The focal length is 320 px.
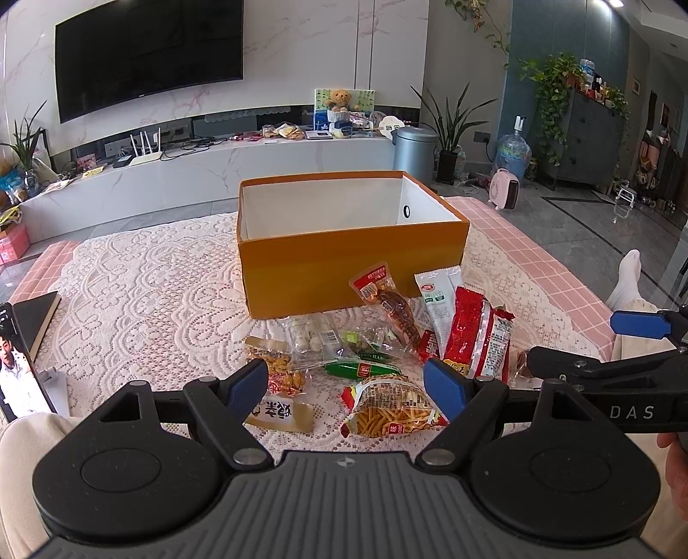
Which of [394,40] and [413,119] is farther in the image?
[413,119]

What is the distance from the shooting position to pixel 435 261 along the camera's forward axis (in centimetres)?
41.4

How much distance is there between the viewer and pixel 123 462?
4.9 centimetres

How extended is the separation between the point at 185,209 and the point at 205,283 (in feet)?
4.614

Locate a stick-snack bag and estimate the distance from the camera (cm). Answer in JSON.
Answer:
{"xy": [394, 409], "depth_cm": 24.8}

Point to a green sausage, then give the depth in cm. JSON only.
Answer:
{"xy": [359, 370], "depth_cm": 31.9}

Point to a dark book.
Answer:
(37,318)

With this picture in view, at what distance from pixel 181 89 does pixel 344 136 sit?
1.020 m

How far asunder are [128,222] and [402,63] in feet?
6.362

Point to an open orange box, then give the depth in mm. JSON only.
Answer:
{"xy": [344, 275], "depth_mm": 386}

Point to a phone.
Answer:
[17,366]

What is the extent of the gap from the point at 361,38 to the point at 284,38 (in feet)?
1.529

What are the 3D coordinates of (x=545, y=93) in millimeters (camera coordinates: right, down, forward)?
(1645, -1591, 1899)

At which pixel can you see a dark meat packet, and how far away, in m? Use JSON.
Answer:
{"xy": [391, 305], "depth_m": 0.363}

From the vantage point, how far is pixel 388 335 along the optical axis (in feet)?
1.060

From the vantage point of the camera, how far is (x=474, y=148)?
2.224 meters

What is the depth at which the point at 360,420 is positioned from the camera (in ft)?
0.815

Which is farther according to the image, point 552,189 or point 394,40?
point 552,189

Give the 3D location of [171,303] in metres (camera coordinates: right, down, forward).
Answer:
(-0.247, 0.023, 0.410)

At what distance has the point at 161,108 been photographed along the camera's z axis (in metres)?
1.445

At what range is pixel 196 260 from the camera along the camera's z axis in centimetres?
49.7

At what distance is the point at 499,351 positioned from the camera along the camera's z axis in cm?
33.1

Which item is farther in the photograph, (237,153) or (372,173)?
(237,153)
